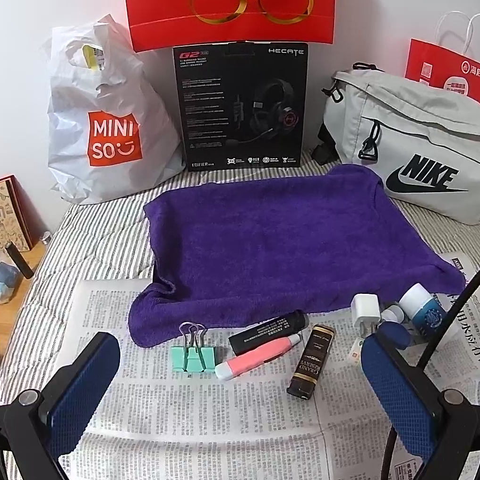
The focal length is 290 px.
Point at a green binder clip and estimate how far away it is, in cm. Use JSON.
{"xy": [193, 357], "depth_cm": 25.8}
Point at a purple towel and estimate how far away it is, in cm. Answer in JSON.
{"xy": [244, 253], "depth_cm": 36.4}
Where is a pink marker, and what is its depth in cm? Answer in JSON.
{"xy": [246, 362], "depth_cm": 25.8}
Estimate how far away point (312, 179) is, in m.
0.427
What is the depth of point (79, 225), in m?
0.431
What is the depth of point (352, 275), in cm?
33.1
